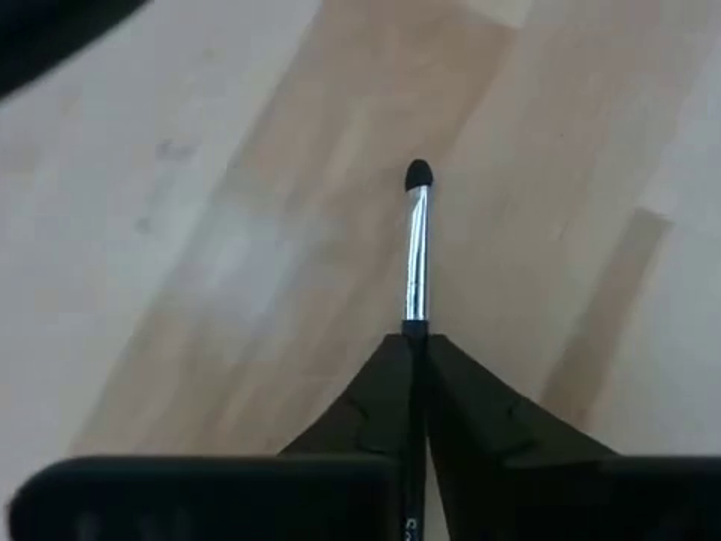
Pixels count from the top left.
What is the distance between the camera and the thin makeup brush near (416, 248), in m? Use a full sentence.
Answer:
In camera coordinates, the thin makeup brush near (416, 248) has a depth of 0.112 meters.
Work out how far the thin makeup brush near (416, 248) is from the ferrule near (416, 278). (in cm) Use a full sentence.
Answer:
From the thin makeup brush near (416, 248) to the ferrule near (416, 278) it is 0.7 centimeters.
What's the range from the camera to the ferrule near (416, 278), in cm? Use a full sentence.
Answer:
The range from the camera to the ferrule near (416, 278) is 11.1 centimeters.
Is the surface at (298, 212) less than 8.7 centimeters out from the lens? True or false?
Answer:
False.
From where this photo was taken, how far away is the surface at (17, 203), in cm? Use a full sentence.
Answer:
The surface at (17, 203) is at a depth of 12.1 centimeters.
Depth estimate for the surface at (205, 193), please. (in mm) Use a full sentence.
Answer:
From the lens, the surface at (205, 193) is about 117 millimeters away.
